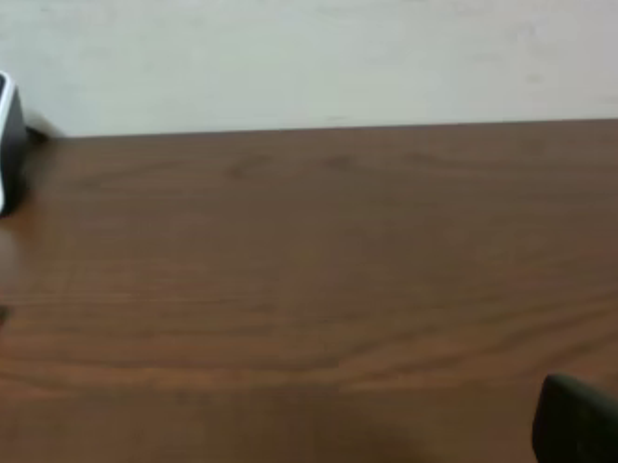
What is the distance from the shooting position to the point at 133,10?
531mm

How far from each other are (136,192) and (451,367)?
0.288 meters

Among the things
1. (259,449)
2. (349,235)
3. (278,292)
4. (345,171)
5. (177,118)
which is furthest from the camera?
(177,118)

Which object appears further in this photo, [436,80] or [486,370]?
[436,80]

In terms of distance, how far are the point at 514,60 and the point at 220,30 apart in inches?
11.04

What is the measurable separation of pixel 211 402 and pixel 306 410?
0.049 metres

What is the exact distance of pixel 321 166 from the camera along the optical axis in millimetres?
545

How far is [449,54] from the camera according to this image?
23.42 inches

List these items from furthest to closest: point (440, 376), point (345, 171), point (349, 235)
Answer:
point (345, 171) → point (349, 235) → point (440, 376)

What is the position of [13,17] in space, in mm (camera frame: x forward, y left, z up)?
(518, 271, 198)

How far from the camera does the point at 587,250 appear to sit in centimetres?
44.6

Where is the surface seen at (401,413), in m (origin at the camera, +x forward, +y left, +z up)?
(0.312, -0.044, -0.091)

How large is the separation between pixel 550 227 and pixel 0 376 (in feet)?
1.268

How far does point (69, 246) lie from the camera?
1.387 ft

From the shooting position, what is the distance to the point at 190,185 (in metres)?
0.510

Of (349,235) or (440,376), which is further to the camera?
(349,235)

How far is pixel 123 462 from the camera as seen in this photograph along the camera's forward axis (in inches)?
10.81

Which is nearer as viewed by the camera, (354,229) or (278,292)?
(278,292)

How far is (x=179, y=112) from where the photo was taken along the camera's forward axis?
0.589 meters

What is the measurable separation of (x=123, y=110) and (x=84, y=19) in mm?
94

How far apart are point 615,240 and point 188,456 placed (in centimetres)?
33.7

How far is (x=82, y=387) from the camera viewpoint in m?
0.311

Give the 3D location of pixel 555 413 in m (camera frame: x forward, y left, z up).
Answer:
(0.097, -0.036, -0.027)
